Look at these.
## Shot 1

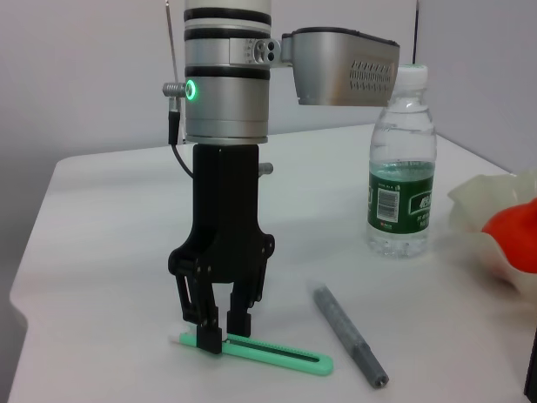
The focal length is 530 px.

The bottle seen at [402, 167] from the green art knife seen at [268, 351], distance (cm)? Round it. The bottle seen at [402, 167] and the green art knife seen at [268, 351] sit about 21 cm from each other.
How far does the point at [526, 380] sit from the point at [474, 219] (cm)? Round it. The vector from the point at [474, 219] to the point at [526, 380] has a length of 19 cm.
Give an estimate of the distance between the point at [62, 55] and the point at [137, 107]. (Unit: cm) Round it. The distance from the point at [62, 55] to the point at [137, 107] is 13 cm.
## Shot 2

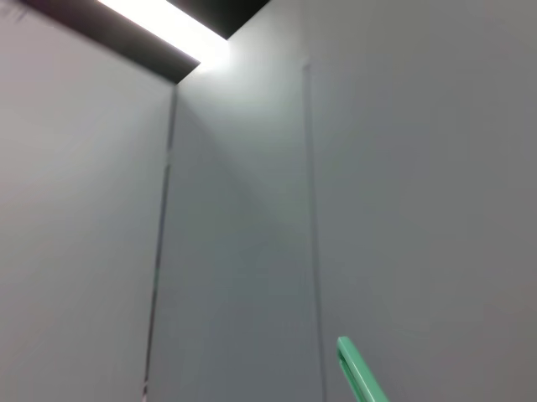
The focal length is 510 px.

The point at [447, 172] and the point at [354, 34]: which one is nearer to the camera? When the point at [447, 172] and the point at [354, 34] are compared by distance to the camera, the closer is the point at [447, 172].
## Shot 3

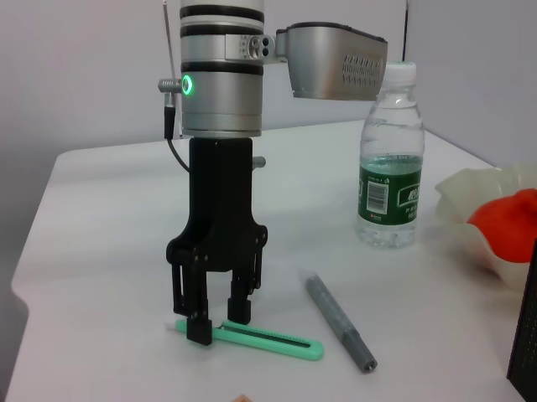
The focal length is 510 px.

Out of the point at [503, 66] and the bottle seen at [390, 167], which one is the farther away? Measured from the camera, the farther of the point at [503, 66] and the bottle seen at [390, 167] is the point at [503, 66].
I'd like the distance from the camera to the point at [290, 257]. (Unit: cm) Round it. The distance from the camera to the point at [290, 257] is 51 cm.
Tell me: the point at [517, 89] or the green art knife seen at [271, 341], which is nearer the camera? Of the point at [517, 89] and the green art knife seen at [271, 341], the camera is closer to the green art knife seen at [271, 341].
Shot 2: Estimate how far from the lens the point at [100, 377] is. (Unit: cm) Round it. The estimated depth of the point at [100, 377] from the camera is 85 cm.
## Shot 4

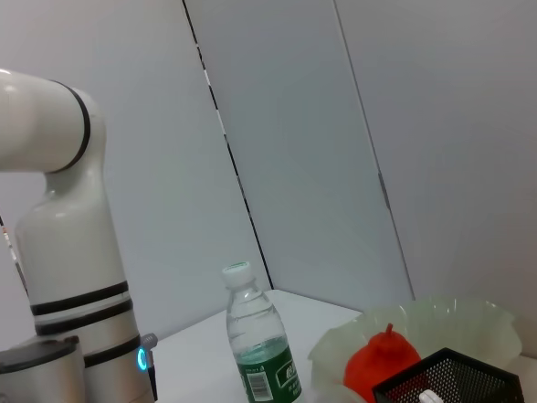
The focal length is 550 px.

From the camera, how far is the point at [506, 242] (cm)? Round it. Seen from the camera, the point at [506, 242] lies at a depth of 56 cm.
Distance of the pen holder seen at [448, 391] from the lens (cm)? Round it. In this image, the depth of the pen holder seen at [448, 391] is roughly 43 cm.
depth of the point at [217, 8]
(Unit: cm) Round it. The camera depth at the point at [217, 8] is 91 cm.
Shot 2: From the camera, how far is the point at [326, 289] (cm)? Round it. The distance from the camera to the point at [326, 289] is 64 cm.
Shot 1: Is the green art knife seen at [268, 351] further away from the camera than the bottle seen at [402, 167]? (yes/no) no
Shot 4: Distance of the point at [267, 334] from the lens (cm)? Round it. Measured from the camera, the point at [267, 334] is 58 cm away.
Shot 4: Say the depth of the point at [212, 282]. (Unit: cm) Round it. The camera sees the point at [212, 282] at a depth of 103 cm.
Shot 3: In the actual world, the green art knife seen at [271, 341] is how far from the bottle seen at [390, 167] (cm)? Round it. distance from the green art knife seen at [271, 341] to the bottle seen at [390, 167] is roughly 20 cm
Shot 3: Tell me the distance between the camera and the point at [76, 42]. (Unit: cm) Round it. The camera is separated from the point at [76, 42] by 78 cm.
